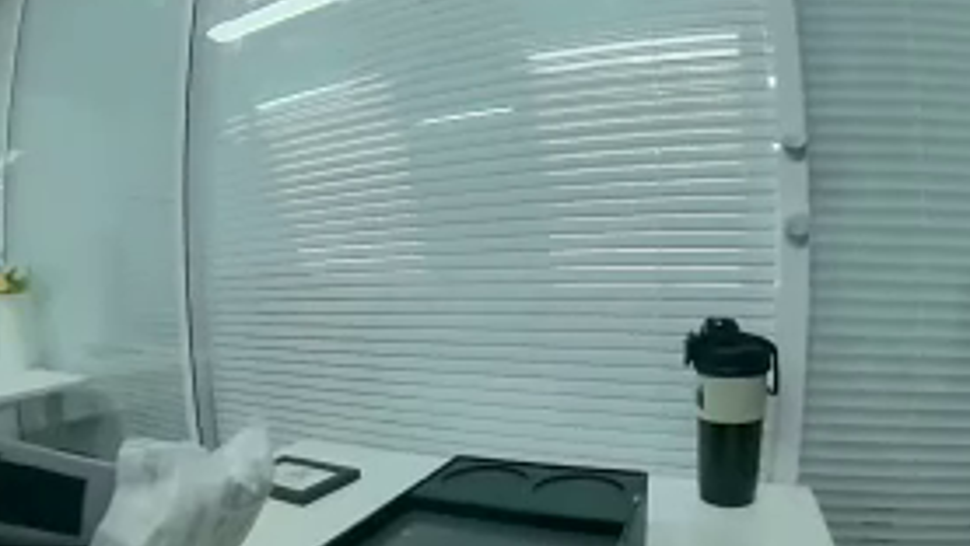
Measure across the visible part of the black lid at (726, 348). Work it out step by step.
Actual size ≈ 9.9 cm
Edges: (684, 348), (775, 348)
Size in the image = 775 - 684 = 91 px
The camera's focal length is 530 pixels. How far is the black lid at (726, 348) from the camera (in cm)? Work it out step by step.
Depth = focal length × actual size / size in the image = 530 × 9.9 / 91 = 57.7 cm
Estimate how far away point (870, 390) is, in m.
0.580
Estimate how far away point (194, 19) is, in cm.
89.6
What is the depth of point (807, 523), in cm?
49.8
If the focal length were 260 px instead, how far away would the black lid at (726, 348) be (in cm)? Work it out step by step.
Depth = focal length × actual size / size in the image = 260 × 9.9 / 91 = 28.3 cm
